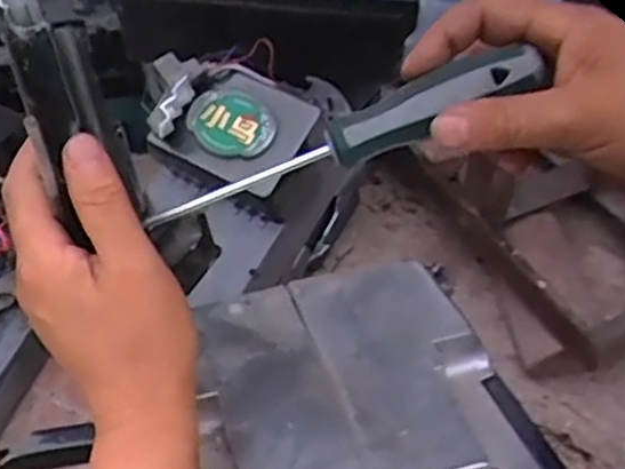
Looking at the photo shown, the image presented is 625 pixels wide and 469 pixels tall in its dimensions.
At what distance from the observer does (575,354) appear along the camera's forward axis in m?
0.834

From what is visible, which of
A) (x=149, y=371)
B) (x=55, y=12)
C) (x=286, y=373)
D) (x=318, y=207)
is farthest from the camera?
(x=55, y=12)

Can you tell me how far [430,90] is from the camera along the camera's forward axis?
345mm

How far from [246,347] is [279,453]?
0.091 metres

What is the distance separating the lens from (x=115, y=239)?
0.312 meters

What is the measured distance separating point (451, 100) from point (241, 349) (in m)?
0.187

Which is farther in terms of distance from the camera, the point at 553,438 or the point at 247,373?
the point at 553,438

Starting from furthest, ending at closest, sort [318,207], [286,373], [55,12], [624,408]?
[55,12], [624,408], [318,207], [286,373]

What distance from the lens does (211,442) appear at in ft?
1.358

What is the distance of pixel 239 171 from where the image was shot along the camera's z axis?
2.562ft

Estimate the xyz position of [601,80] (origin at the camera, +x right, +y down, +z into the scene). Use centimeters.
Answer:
(12.0, -6.4, 32.8)

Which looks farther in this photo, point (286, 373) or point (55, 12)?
point (55, 12)

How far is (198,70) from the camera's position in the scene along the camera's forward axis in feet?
2.551

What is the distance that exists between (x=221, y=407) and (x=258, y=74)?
0.476 m

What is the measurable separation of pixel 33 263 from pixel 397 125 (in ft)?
0.553

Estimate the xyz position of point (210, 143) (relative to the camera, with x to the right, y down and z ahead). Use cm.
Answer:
(-10.3, -9.2, 78.0)

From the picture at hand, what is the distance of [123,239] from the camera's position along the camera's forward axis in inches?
12.34

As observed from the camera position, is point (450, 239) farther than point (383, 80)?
Yes

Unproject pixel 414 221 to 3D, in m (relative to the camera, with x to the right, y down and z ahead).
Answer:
(0.134, -0.017, 1.029)

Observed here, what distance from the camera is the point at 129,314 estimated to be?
1.018 ft

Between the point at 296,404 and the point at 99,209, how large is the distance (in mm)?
145

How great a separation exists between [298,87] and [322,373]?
51.9cm

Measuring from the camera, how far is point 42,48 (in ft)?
1.035
